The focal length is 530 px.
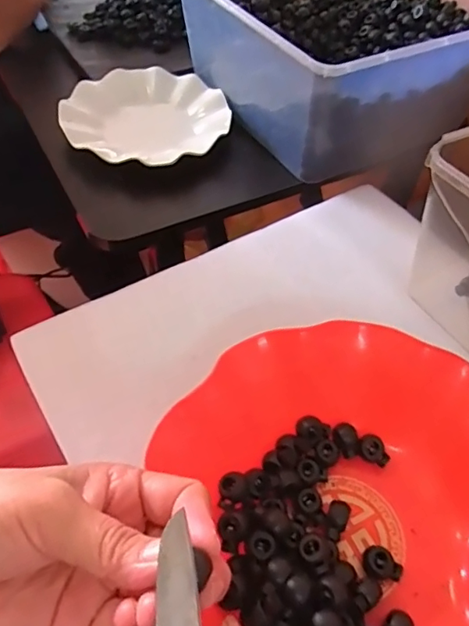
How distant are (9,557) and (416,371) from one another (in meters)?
0.249

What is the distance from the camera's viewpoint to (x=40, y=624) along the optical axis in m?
0.220

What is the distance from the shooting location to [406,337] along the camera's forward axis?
13.63 inches

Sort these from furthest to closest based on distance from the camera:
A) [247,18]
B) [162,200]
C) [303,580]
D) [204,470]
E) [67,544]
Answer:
[162,200], [247,18], [204,470], [303,580], [67,544]

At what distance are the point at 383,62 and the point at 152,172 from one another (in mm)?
248

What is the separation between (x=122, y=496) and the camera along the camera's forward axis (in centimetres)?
24.2

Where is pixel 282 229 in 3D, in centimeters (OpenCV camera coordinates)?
(4.6, -8.0, 50.0)

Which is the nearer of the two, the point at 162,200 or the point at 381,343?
the point at 381,343

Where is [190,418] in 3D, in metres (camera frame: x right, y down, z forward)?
(-0.026, 0.062, 0.323)

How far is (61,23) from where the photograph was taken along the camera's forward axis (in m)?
0.736

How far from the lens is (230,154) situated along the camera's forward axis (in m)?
0.591

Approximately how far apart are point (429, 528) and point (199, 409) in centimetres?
15.8

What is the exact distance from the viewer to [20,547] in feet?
0.677

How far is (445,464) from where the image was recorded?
1.084 ft

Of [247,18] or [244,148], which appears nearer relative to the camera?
[247,18]

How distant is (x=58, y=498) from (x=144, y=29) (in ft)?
2.242

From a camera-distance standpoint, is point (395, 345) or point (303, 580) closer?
point (303, 580)

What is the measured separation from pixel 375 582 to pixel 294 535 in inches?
2.00

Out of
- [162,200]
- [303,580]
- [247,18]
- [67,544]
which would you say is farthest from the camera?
[162,200]

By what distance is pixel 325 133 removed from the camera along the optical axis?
50.7 centimetres

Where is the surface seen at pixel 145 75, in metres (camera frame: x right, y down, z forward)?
(-0.112, -0.299, 0.656)

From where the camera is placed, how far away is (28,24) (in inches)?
27.29

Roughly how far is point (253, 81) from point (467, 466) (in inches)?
17.80
